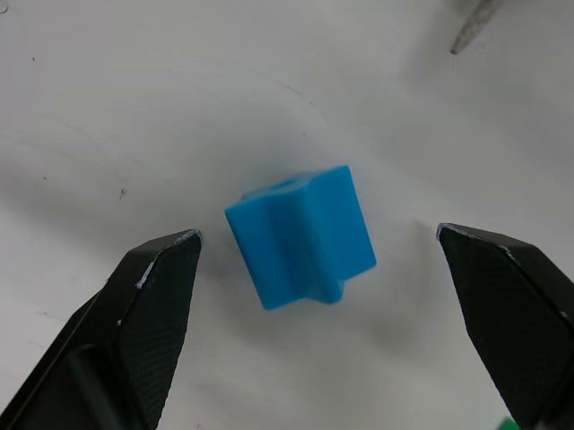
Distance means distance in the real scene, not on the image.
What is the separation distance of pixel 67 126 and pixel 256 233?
59 mm

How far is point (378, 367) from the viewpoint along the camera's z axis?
10.9 cm

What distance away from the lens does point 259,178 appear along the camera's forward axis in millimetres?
102

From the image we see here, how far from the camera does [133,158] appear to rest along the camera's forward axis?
0.097 meters

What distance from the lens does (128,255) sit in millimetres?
77

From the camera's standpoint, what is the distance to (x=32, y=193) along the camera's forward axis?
0.307ft

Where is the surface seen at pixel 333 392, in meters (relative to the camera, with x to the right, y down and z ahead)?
(0.015, 0.057, 0.110)

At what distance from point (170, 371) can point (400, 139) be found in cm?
8.9

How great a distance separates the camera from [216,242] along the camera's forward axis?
0.331 feet

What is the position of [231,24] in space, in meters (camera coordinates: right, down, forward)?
(-0.015, -0.052, 0.097)

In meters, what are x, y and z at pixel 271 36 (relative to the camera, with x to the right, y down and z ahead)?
(-0.004, -0.050, 0.099)

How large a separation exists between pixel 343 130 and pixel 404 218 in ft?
0.108

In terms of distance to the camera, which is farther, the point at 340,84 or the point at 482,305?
the point at 340,84

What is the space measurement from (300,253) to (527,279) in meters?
0.047

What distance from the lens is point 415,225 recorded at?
109 mm

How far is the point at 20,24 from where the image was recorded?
89 mm

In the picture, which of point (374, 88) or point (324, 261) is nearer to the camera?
point (324, 261)

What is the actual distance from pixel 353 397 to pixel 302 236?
61mm

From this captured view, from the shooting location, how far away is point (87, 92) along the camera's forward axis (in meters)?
0.093

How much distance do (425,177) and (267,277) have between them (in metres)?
0.060
